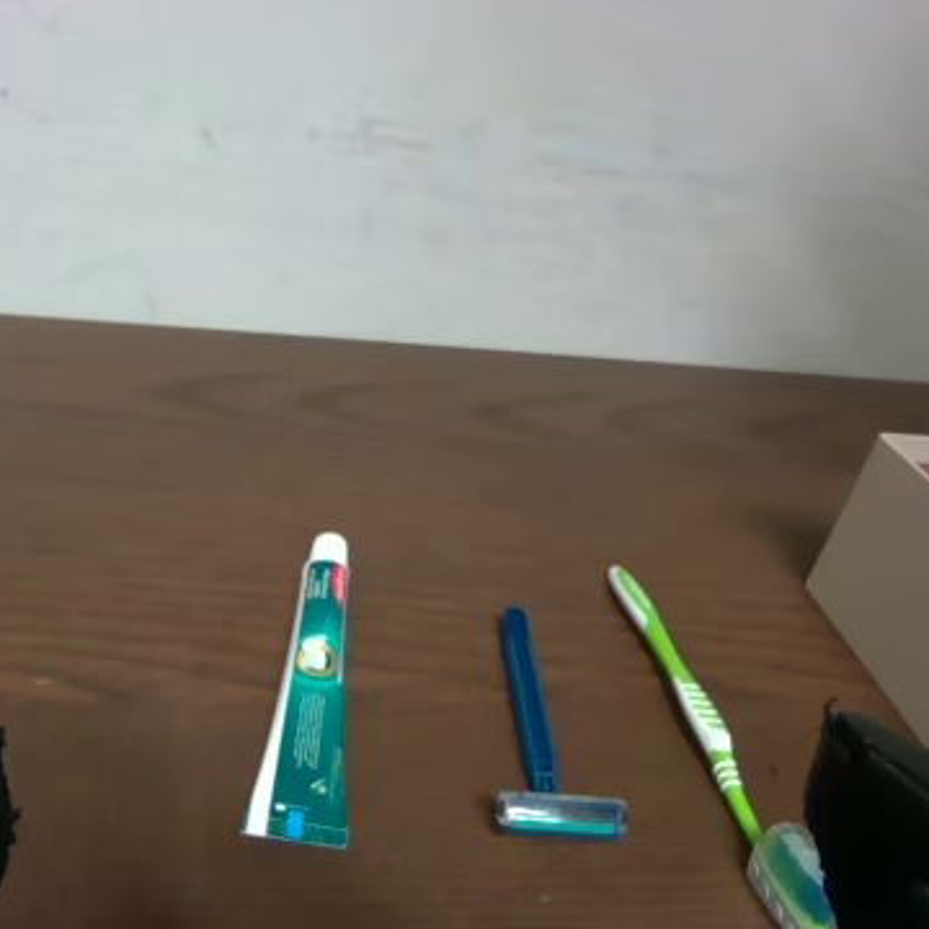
1. How far into the scene is the green toothbrush at [785, 868], counting from the camera? Reply in plain English.
Around 26.4 centimeters.
2. How far laterally do the gripper fingers have to travel to be aligned with the green toothbrush at [785, 868]? Reply in plain English.
From here, 12.5 centimeters right.
